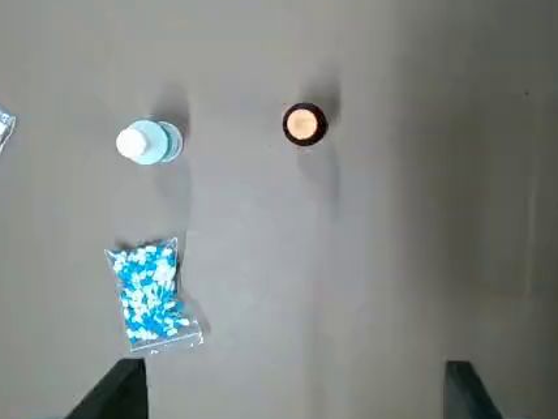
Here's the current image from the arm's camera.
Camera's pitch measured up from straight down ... 11°
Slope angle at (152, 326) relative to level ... 5°
